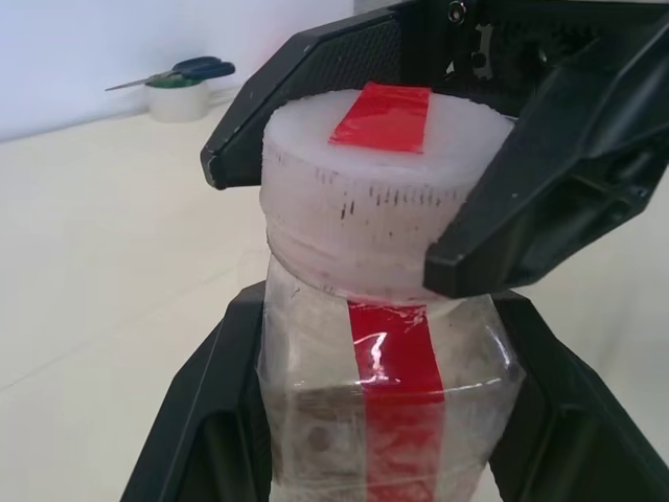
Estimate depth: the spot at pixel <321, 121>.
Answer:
6.4 cm
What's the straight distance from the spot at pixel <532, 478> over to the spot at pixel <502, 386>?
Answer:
1.6 cm
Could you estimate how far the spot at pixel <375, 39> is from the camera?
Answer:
8.8 cm
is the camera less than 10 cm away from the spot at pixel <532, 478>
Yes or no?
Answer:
Yes
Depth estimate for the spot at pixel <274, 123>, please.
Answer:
6.4 cm
